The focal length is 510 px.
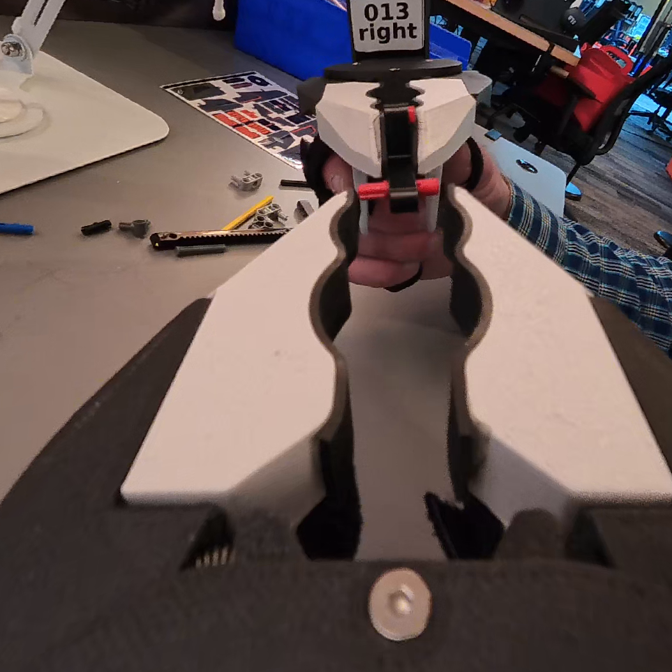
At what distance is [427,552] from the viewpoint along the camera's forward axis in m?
0.25

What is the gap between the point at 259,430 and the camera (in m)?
0.07

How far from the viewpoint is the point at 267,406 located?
78 millimetres

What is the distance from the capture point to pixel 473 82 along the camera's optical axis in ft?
0.69

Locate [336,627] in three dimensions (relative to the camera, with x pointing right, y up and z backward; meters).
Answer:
(0.001, -0.026, -0.054)

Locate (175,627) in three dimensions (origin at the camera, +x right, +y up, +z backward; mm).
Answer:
(-14, -26, -56)

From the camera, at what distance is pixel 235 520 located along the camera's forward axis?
0.07 m

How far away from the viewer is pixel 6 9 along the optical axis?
0.47 m

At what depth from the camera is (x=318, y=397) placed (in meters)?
0.08

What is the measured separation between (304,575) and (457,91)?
0.625 feet

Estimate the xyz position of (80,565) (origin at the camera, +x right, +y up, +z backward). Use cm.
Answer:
(-2.7, -2.3, -6.5)

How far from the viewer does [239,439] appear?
75 millimetres

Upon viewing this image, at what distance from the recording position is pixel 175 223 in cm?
34.9
